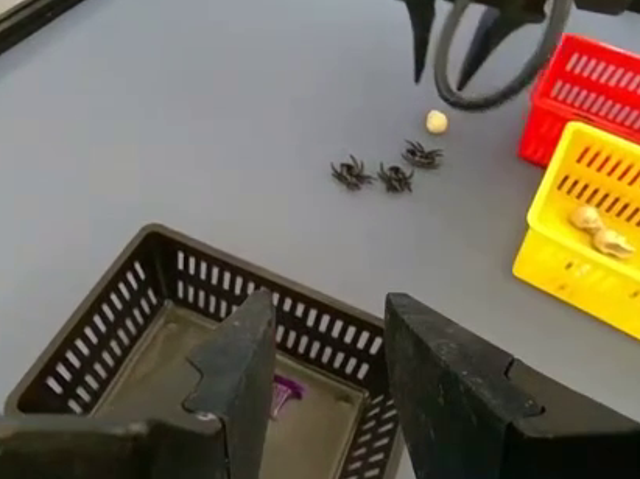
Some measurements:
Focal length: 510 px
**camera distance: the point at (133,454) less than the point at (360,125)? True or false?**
true

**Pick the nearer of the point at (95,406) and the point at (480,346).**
the point at (480,346)

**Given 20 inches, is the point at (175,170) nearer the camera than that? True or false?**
true

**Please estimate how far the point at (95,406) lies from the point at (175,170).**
approximately 6.8 inches

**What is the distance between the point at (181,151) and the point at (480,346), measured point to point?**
approximately 12.7 inches

